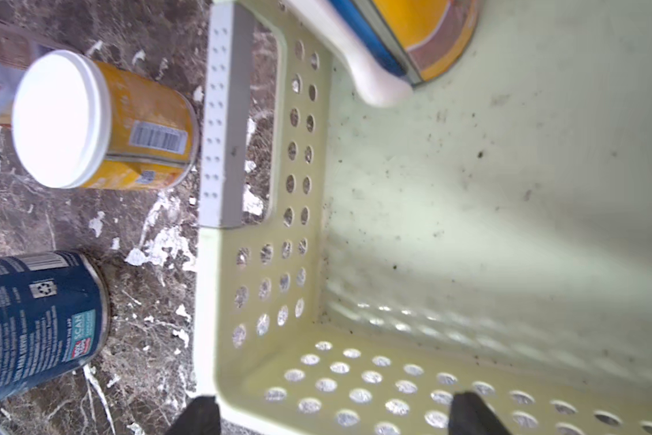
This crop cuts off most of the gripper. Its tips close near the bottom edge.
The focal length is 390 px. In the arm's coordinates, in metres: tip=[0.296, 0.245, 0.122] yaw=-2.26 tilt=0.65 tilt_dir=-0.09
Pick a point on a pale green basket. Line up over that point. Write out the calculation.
Pale green basket: pixel (527, 238)
Spot straight below the gripper: (417, 317)
Offset right in the image ~ 0.051 m
Offset up in the image ~ 0.038 m
Image right, in the arm's axes = (cos(yaw), sin(yaw)) = (cos(-2.26), sin(-2.26)) = (-0.636, -0.772)
Image up, in the arm's axes = (-sin(yaw), cos(yaw)) = (0.772, -0.636)
Move = offset right * image right + offset up * image up = 0.051 * (-0.636, -0.772) + 0.038 * (0.772, -0.636) = (-0.003, -0.064) m
Goal = tip + move = (0.296, 0.245) + (-0.003, -0.064) = (0.293, 0.181) m
Length of the move = sqrt((-0.003)**2 + (-0.064)**2) = 0.064 m
Lined up to begin with (within 0.02 m)? 0.064 >= 0.02, so no
